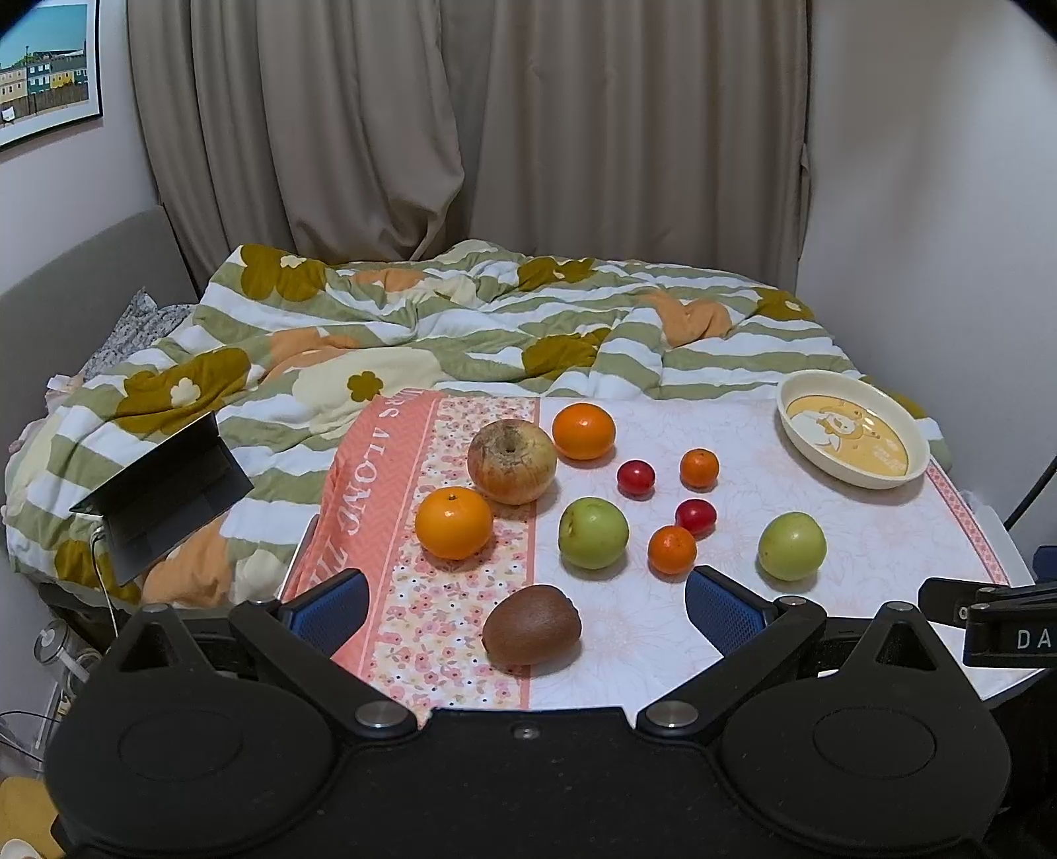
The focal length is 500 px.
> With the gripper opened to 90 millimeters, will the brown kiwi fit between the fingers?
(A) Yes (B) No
(A) Yes
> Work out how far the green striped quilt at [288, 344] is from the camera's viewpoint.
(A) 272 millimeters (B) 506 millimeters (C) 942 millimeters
(C) 942 millimeters
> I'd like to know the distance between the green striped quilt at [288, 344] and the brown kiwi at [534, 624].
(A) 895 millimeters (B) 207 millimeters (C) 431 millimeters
(A) 895 millimeters
